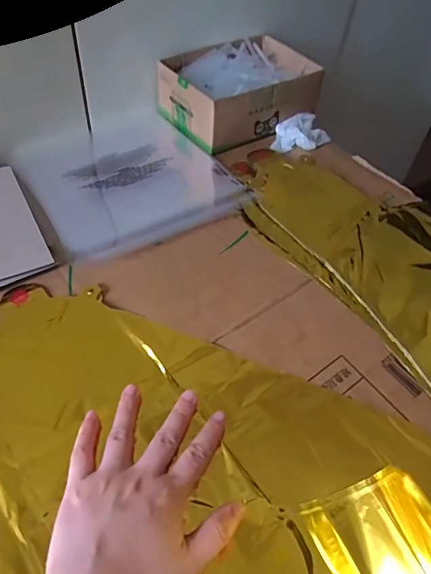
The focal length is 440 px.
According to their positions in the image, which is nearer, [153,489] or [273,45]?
[153,489]

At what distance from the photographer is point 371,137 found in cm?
134.0

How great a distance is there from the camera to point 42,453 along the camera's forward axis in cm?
32.0

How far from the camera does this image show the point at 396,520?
0.939ft

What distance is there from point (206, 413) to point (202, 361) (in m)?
0.044

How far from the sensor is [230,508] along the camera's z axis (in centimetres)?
30.0

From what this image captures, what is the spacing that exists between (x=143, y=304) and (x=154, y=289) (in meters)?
0.021

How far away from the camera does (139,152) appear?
554 millimetres

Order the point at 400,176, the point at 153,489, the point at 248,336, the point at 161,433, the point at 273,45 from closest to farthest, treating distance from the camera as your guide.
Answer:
1. the point at 153,489
2. the point at 161,433
3. the point at 248,336
4. the point at 273,45
5. the point at 400,176

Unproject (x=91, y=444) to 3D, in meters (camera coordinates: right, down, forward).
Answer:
(-0.088, 0.112, 0.316)

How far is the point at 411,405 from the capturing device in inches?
14.51

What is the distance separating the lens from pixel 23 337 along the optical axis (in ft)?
1.234

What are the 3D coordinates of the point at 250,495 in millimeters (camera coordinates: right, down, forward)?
(25, 148, 315)

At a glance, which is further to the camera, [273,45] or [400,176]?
[400,176]

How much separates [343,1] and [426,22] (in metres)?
0.484

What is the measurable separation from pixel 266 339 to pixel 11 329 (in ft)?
0.726

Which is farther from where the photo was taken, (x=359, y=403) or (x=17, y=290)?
(x=17, y=290)

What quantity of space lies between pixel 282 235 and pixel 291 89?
0.725 ft

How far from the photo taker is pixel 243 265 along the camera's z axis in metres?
0.449

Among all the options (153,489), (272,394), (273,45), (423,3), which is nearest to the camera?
(153,489)

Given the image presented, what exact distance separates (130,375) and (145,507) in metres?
0.110

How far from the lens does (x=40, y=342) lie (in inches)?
14.73

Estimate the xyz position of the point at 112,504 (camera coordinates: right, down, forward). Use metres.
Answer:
(-0.065, 0.138, 0.282)
